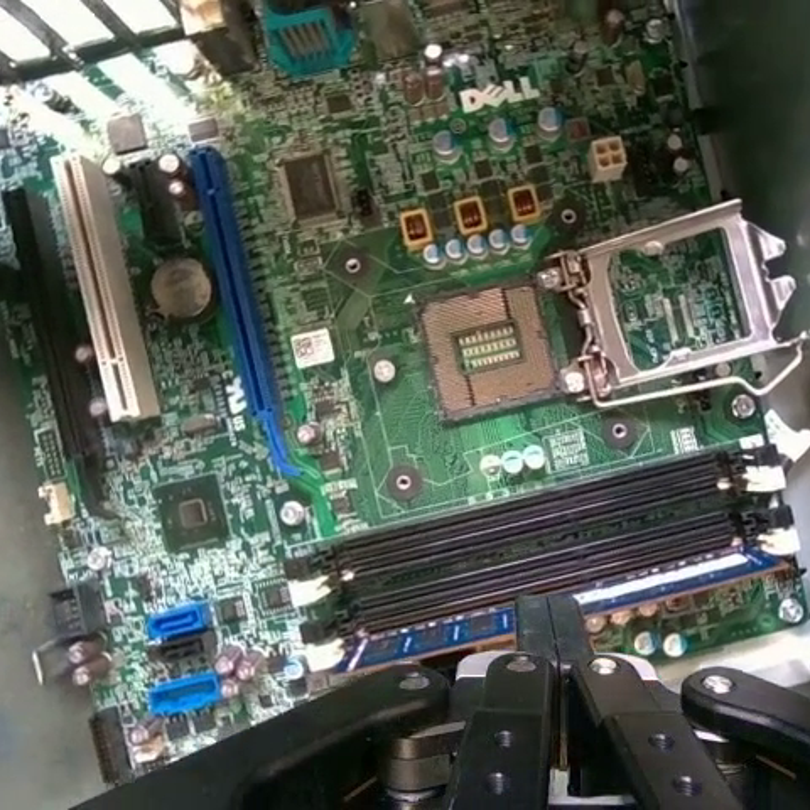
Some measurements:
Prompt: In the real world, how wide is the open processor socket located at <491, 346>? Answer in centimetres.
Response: about 3.9cm

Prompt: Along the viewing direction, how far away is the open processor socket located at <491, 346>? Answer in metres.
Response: about 0.227m

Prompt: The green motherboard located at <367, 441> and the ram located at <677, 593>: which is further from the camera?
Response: the green motherboard

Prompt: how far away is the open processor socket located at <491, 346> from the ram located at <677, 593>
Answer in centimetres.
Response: about 9.8cm

